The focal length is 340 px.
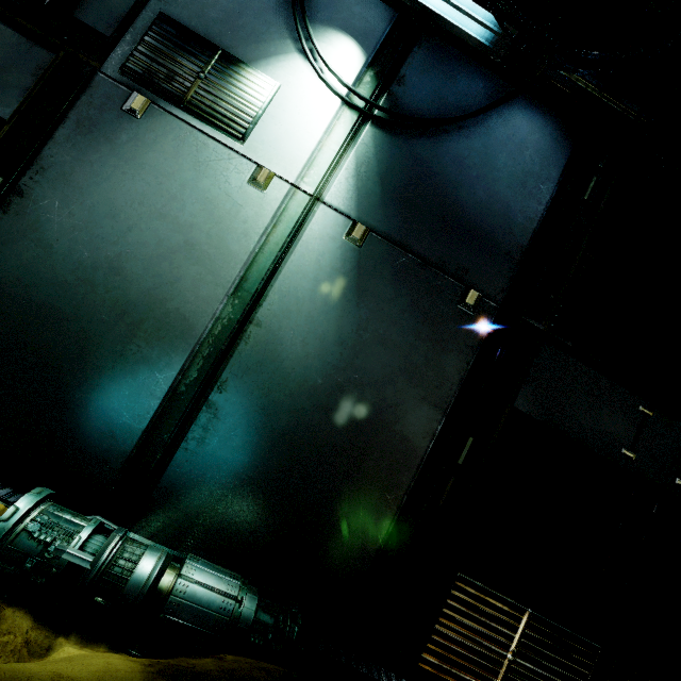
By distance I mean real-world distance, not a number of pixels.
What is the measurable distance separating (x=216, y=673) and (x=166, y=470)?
1241 mm

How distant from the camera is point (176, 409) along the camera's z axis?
2299mm

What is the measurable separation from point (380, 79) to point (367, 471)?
9.78ft

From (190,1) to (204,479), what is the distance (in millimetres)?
3452

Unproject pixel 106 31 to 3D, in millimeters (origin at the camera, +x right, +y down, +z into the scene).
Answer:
(-1665, -2204, 2428)

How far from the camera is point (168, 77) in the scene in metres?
2.44

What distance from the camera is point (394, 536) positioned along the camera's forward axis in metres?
2.41

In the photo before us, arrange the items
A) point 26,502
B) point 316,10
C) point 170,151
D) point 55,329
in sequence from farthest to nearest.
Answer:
point 316,10 → point 170,151 → point 55,329 → point 26,502

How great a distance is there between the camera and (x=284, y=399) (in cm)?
239

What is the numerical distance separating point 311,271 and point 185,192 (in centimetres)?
104

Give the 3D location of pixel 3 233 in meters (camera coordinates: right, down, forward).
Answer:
(-2.23, -0.71, 2.25)

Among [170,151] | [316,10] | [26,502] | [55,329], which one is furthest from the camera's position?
[316,10]

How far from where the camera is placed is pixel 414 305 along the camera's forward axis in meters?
2.55

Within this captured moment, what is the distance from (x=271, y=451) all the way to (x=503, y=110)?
322cm

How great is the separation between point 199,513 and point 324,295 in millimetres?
1705

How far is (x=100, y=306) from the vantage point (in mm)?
2289

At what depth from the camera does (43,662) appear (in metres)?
1.11

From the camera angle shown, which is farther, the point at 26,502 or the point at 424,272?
the point at 424,272

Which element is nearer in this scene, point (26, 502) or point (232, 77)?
point (26, 502)

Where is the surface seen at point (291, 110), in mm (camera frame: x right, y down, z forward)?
(-370, -1724, 2549)

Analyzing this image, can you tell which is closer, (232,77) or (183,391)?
(183,391)

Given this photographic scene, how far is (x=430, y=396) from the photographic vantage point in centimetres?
251

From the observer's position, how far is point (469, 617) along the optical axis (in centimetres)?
258
